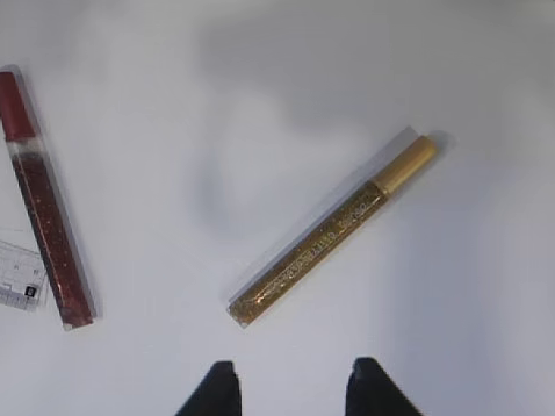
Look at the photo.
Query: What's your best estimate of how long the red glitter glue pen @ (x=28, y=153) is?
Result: 13.0 cm or so.
